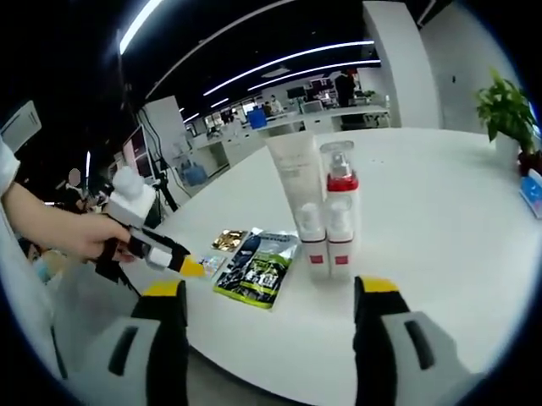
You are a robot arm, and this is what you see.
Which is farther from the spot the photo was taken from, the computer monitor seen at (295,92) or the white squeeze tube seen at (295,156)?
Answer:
The computer monitor.
